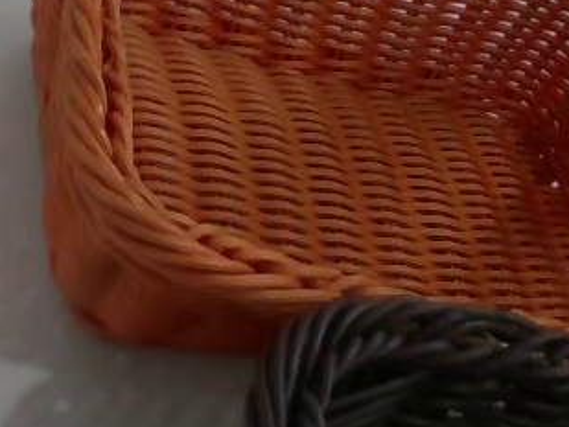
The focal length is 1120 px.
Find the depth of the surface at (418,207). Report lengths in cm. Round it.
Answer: About 47 cm.
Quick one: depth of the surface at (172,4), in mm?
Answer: About 450 mm.
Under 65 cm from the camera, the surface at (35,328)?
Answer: Yep.
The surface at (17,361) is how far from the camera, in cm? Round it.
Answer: About 35 cm.
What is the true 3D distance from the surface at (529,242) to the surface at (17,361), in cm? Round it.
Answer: About 24 cm.
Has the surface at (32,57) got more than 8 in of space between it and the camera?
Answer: Yep.
